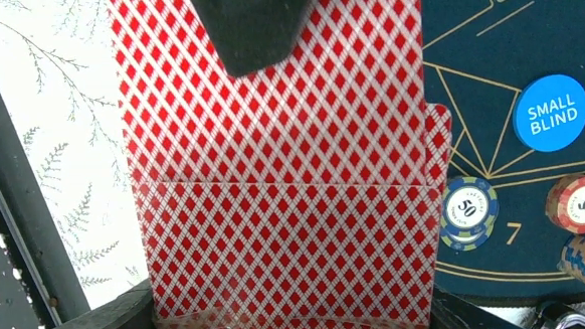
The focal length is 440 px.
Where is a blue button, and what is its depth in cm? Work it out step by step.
Pixel: (551, 111)
Opposite edges: (533, 149), (569, 76)
Apparent size = √((569 − 533)² + (149 − 76)²) = 81 px
Physical size ≈ 5.1 cm
Distance = focal length × physical size / apparent size = 440 × 5.1 / 81 = 27.7 cm
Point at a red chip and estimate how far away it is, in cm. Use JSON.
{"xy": [580, 201], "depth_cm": 29.7}
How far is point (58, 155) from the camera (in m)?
0.281
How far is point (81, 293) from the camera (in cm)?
30.7
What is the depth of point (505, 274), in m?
0.320
